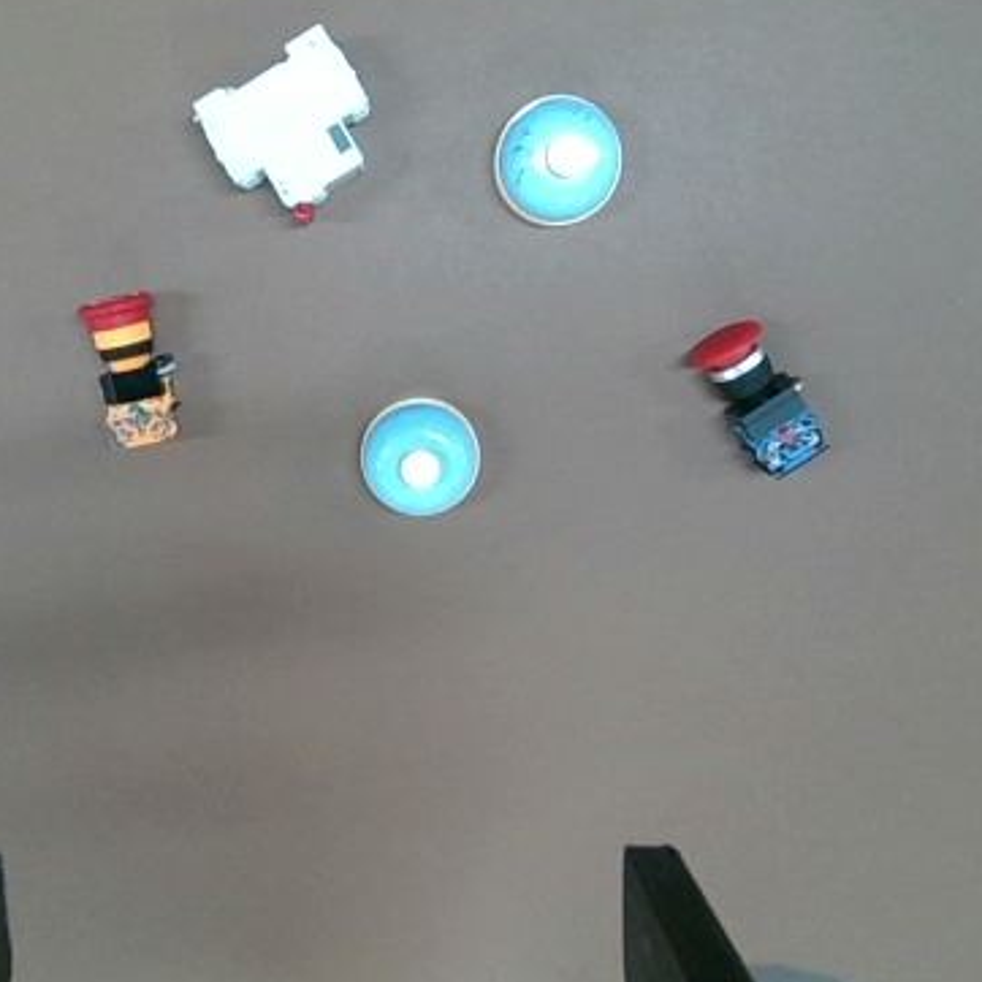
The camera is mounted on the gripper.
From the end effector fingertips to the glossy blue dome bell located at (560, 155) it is 0.414m.
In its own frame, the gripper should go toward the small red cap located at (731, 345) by 0.191m to the right and 0.088m up.
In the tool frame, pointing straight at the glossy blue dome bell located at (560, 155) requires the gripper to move up.
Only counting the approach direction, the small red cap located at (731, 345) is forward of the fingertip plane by 0.380m.
